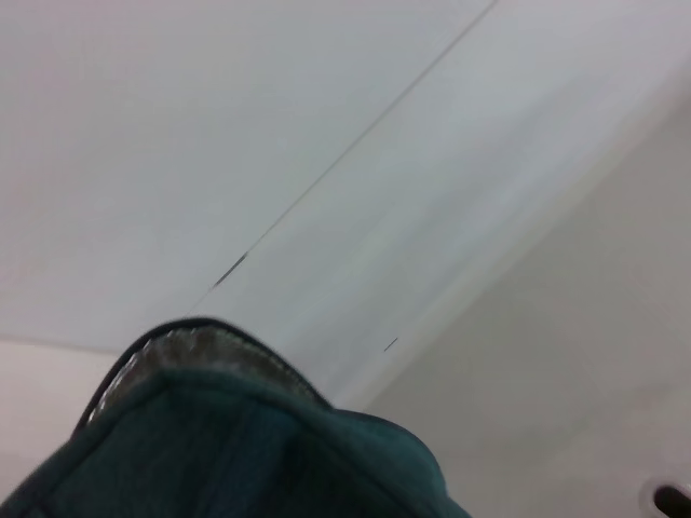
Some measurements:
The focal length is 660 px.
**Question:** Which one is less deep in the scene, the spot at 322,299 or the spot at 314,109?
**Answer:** spot at 314,109

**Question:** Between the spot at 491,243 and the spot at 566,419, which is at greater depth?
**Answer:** spot at 566,419

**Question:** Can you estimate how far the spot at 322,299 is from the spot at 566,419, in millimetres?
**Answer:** 895

